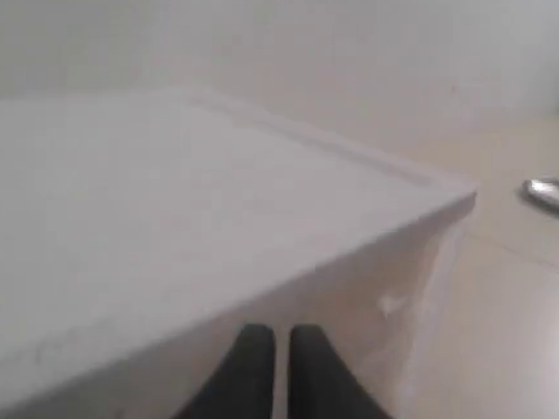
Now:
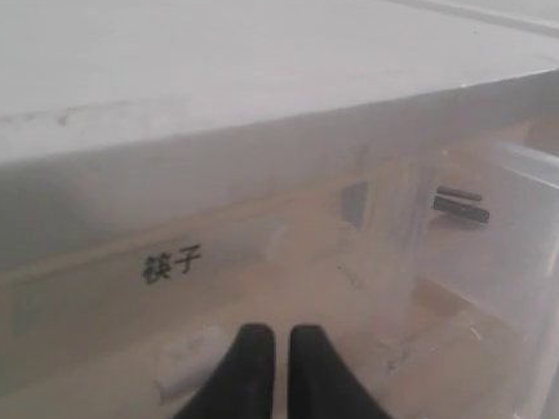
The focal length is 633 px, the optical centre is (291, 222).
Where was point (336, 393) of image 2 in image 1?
on the gripper
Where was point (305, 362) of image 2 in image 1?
on the gripper
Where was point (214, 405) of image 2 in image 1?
on the gripper
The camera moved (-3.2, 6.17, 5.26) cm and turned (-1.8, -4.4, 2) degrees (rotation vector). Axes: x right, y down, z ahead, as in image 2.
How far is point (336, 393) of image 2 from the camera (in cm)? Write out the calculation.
In image 1: it moves with the camera, so can't triangulate
Depth by eye ≈ 8.7 cm
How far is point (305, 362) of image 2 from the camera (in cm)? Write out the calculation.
In image 1: it moves with the camera, so can't triangulate
Depth by eye ≈ 9.8 cm
